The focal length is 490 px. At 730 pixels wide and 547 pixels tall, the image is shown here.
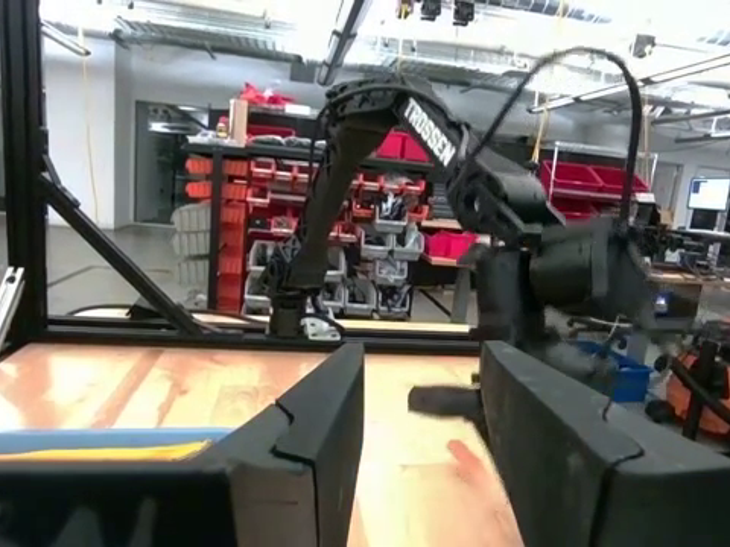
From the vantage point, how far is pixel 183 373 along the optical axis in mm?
639

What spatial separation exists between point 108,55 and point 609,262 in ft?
18.976

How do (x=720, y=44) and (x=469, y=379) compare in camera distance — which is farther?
(x=720, y=44)

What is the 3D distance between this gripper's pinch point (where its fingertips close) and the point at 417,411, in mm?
292

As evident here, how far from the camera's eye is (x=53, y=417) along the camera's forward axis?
50.3 cm

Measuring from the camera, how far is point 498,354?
0.318 feet

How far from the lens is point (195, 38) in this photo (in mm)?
4993

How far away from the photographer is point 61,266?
391.4cm

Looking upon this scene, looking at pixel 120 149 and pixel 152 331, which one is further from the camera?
pixel 120 149

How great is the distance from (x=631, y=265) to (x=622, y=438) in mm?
337

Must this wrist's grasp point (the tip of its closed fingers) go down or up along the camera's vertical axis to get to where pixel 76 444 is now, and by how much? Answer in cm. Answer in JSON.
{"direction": "down", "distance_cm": 13.1}

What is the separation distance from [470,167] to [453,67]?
5.106 meters

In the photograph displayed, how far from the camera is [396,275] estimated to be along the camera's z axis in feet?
7.745

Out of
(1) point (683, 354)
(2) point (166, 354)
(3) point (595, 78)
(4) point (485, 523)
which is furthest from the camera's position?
(3) point (595, 78)

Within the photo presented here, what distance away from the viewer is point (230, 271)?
101.32 inches

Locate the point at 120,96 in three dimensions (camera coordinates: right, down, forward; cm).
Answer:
(-249.8, -181.5, 506.4)

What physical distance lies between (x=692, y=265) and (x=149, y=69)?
202.49 inches

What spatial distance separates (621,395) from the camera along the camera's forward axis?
263.4cm

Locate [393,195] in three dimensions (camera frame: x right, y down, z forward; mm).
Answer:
(133, -366, 2305)

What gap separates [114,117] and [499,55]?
12.936ft

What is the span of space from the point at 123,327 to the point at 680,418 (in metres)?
2.605

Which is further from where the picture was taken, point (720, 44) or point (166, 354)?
point (720, 44)

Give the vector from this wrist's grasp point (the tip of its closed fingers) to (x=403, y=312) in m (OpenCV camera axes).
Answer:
(0.181, 0.173, 2.328)

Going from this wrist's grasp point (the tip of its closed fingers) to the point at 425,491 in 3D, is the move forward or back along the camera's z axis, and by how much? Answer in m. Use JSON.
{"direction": "forward", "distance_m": 0.323}

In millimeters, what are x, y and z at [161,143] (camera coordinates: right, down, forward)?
(-2122, -1361, 5180)

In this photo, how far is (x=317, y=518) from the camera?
0.061 m

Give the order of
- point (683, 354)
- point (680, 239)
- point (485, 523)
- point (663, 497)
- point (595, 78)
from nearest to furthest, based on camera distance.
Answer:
1. point (663, 497)
2. point (485, 523)
3. point (683, 354)
4. point (680, 239)
5. point (595, 78)
